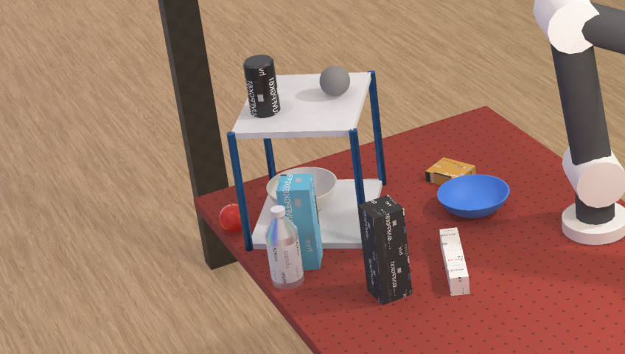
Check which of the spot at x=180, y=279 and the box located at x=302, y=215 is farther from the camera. the spot at x=180, y=279
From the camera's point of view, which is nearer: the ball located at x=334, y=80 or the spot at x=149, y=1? It's the ball located at x=334, y=80.
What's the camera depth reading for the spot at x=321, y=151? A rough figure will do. Roughly 5.3 m from the viewpoint.
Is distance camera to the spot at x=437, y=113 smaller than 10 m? Yes.
